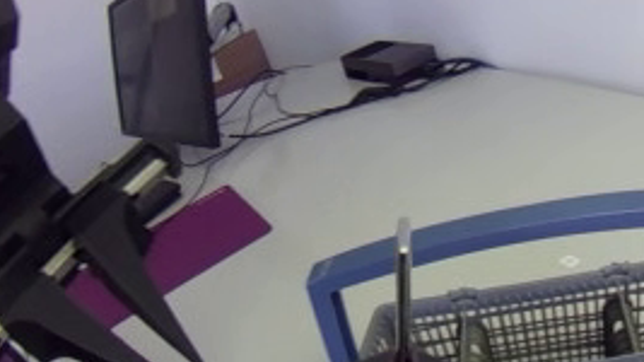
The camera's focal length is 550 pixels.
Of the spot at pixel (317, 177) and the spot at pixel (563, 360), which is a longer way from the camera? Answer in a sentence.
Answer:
Comparing how far the spot at pixel (317, 177) and the spot at pixel (563, 360) are from the camera, the farther is the spot at pixel (317, 177).
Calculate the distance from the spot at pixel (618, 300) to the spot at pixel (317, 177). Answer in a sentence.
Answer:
The spot at pixel (618, 300) and the spot at pixel (317, 177) are 62.8cm apart.
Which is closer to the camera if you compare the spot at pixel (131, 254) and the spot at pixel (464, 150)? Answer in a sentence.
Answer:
Between the spot at pixel (131, 254) and the spot at pixel (464, 150), the one that comes first in depth is the spot at pixel (131, 254).
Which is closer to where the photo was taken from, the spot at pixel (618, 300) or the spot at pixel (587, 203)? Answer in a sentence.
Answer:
Of the spot at pixel (618, 300) and the spot at pixel (587, 203), nearest the camera position is the spot at pixel (587, 203).
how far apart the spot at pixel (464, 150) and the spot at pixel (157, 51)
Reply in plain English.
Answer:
Straight-line distance, the spot at pixel (464, 150) to the spot at pixel (157, 51): 72.4cm.
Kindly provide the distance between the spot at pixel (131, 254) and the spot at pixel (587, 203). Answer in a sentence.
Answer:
From the spot at pixel (131, 254) to the spot at pixel (587, 203) it is 19.4cm.
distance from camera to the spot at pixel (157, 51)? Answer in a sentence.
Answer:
The spot at pixel (157, 51) lies at roughly 115.5cm from the camera.
